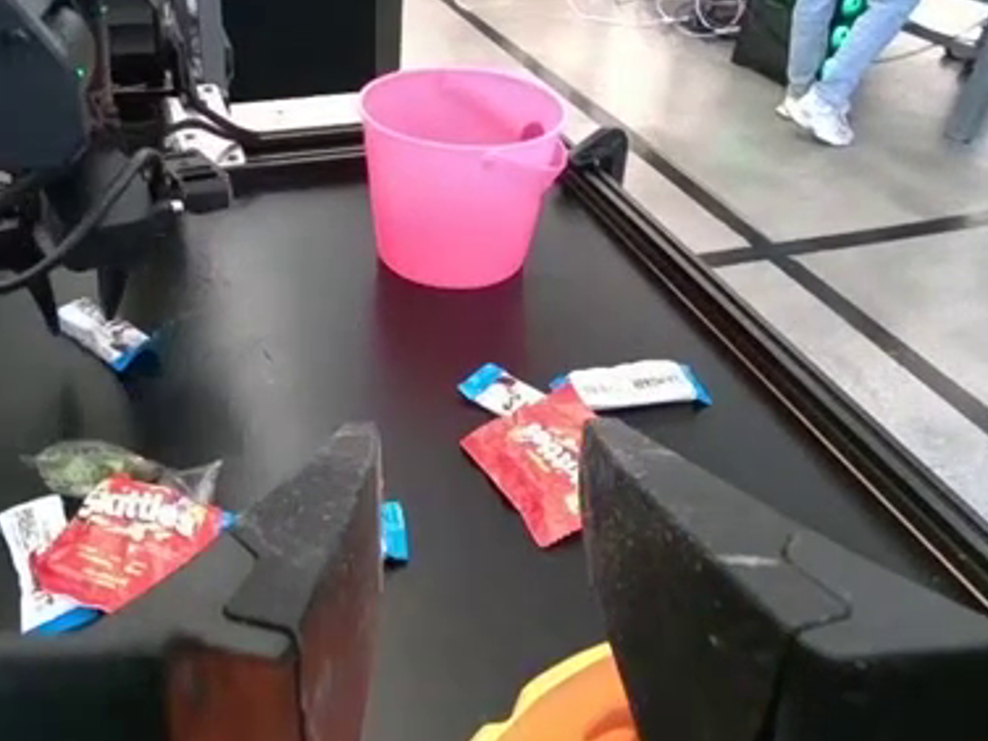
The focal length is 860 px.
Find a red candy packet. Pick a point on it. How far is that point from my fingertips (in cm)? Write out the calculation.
Where the fingertips would meet: at (477, 468), depth ≈ 10.9 cm
Red candy packet: at (143, 529), depth ≈ 39.0 cm
Ahead = object depth − fingertip depth = 39.0 − 10.9 = 28.1 cm
Right of the fingertips ≈ -12.6 cm
Down from the fingertips ≈ 7.6 cm
Total distance = √(ahead² + right² + down²) = √(28.1² + (-12.6)² + 7.6²) = 31.7 cm
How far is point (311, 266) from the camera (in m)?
0.635
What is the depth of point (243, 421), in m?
0.495
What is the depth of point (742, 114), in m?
3.174
